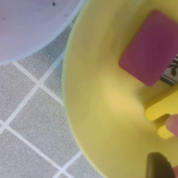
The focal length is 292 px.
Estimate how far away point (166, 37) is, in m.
0.147
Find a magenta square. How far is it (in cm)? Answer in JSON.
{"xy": [154, 47], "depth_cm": 14.9}
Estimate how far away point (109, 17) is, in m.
0.144
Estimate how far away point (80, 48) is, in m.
0.131
